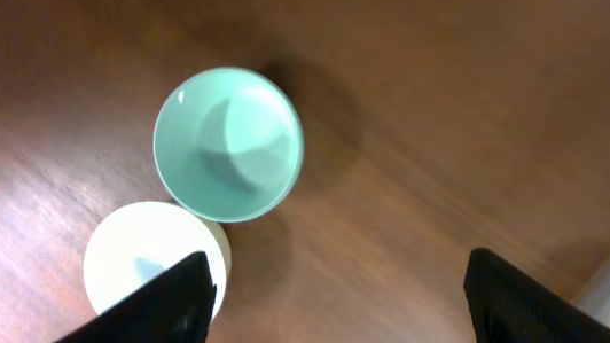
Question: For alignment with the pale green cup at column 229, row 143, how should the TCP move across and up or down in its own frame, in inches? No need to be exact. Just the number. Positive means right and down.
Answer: -4, 3

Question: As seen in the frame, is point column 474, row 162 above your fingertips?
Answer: yes

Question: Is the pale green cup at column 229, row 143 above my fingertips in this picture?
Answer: yes

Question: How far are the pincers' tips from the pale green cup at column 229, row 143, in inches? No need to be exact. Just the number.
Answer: 11

